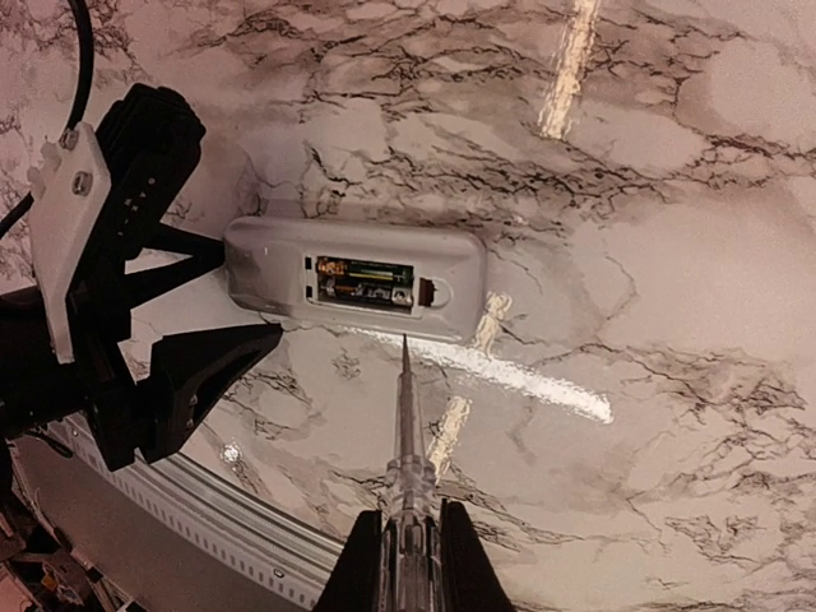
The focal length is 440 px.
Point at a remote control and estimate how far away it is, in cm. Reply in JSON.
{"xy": [274, 273], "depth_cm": 20.4}
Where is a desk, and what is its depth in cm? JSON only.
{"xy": [663, 193], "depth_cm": 15.7}
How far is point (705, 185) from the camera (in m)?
0.149
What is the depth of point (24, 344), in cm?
11.9
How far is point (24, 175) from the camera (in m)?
0.297
